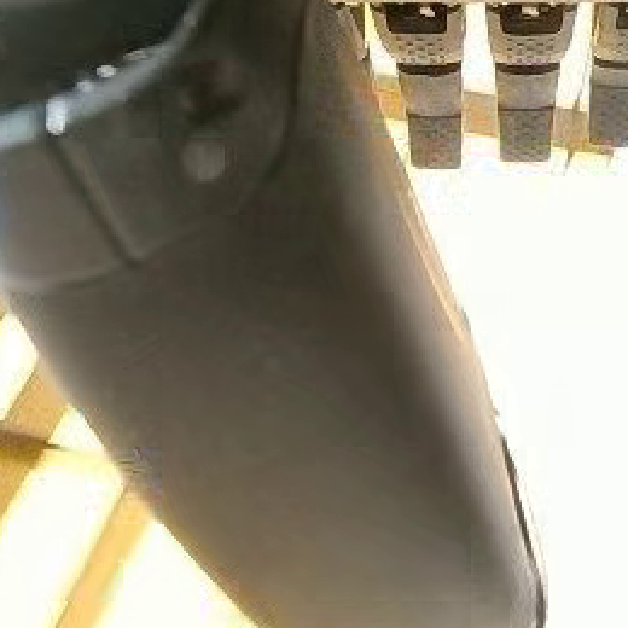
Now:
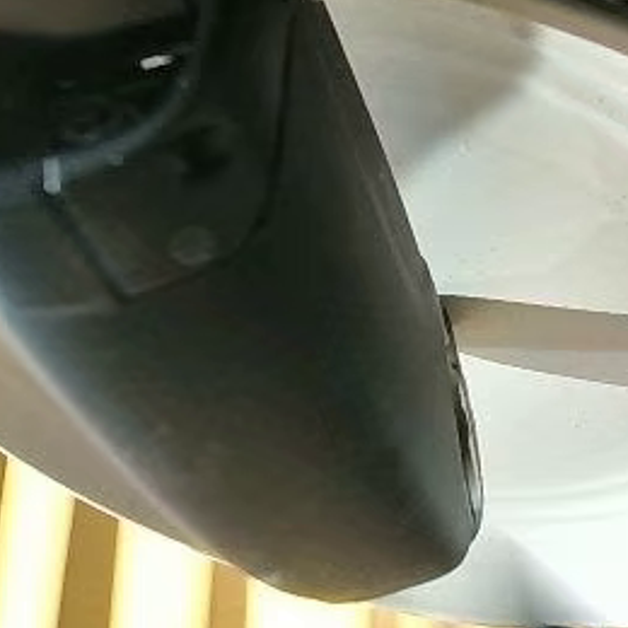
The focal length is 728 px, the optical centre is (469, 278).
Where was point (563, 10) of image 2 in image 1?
moved
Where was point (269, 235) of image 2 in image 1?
on the gripper
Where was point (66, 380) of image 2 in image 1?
on the gripper
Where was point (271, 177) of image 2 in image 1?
on the gripper
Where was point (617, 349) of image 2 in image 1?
out of view
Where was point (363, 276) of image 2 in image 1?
on the gripper
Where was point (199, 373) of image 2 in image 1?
on the gripper
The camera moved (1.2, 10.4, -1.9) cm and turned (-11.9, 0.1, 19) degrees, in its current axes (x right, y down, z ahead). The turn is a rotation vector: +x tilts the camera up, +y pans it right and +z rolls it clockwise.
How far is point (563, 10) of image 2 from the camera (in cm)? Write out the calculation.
Same point in image 1: it moved, so can't triangulate
Depth ≈ 7.7 cm
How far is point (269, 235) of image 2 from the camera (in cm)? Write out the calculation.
Same point in image 1: it moves with the camera, so can't triangulate
Depth ≈ 6.3 cm
